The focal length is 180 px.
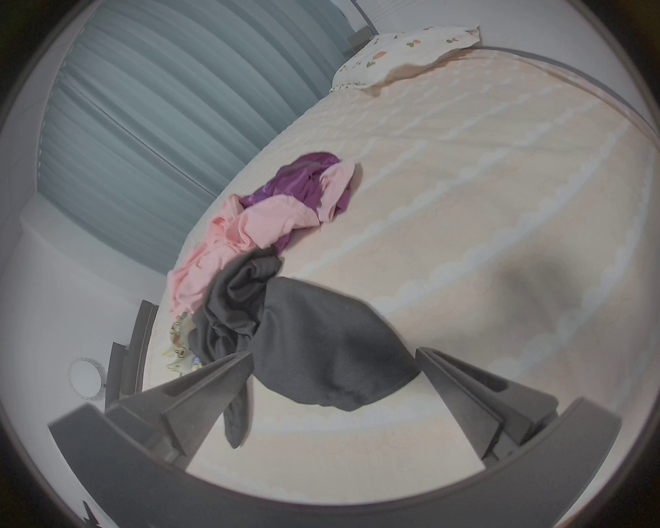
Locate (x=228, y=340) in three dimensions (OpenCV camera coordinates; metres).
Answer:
(-0.123, 0.092, 0.190)

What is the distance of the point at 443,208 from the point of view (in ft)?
0.458

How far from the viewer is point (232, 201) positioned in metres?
0.258

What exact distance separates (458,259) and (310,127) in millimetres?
634

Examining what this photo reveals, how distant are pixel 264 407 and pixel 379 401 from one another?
0.416 feet

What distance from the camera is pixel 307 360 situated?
0.131 m

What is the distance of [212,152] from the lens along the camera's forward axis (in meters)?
1.117

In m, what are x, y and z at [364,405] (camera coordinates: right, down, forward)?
(0.025, 0.102, 0.107)

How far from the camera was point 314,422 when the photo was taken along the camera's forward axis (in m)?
0.118

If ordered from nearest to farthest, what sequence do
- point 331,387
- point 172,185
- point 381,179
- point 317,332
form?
point 331,387 < point 317,332 < point 381,179 < point 172,185

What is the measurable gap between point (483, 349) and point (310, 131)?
64.6 cm

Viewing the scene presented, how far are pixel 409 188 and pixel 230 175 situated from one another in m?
1.626

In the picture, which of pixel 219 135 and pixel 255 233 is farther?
pixel 219 135

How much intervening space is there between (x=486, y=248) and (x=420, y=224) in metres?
0.059

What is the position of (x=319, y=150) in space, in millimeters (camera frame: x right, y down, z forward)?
(-23, -255, 356)

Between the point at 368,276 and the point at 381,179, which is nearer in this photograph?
the point at 368,276

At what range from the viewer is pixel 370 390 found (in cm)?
10.5

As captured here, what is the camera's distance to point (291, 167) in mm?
252

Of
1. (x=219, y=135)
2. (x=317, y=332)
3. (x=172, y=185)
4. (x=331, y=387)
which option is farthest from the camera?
(x=172, y=185)

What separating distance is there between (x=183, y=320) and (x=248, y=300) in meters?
0.144

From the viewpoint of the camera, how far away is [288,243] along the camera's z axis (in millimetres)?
252

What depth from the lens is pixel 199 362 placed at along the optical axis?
22.0 centimetres

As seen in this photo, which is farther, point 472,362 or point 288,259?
point 288,259
